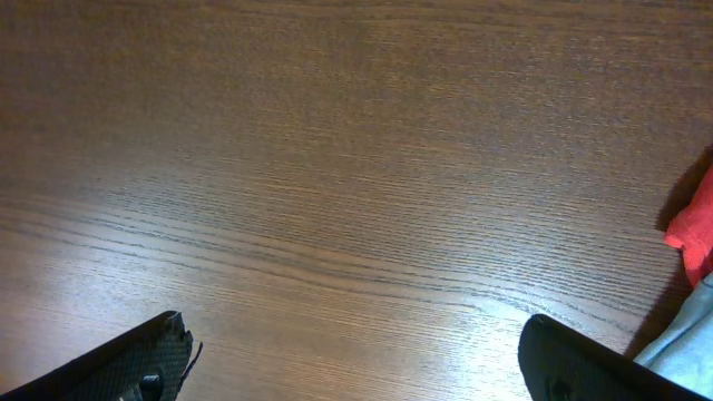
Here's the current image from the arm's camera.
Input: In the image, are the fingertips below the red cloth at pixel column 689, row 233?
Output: Yes.
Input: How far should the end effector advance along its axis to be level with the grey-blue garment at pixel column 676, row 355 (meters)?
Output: 0.084 meters.
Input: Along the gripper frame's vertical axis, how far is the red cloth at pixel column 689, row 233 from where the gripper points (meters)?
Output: Down by 0.025 meters.
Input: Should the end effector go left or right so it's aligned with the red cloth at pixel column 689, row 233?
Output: Right.
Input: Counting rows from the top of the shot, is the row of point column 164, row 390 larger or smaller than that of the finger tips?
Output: Larger.
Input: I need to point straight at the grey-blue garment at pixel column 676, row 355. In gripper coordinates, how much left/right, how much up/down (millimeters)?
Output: Right by 190 millimeters, then down by 100 millimeters.
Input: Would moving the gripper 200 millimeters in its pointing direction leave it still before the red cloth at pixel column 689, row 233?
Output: No.
